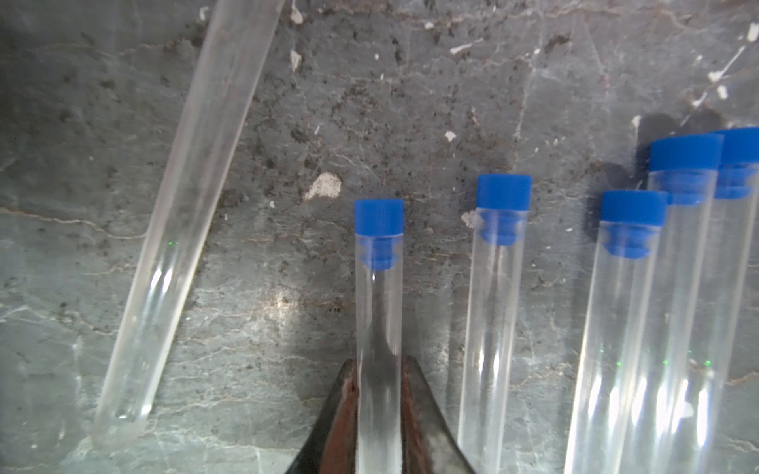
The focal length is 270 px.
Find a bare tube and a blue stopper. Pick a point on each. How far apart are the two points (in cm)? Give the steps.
Bare tube: pixel (243, 22), depth ≈ 8.3 cm
Blue stopper: pixel (502, 190), depth ≈ 8.0 cm
Difference in the image plane ≈ 9.4 cm
Depth difference = 8.3 - 8.0 = 0.3 cm
Distance = √(difference in the image plane² + depth difference²) = √(9.4² + 0.3²) = 9.4 cm
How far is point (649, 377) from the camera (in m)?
0.104
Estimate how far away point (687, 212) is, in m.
0.096
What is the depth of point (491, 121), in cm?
9.0
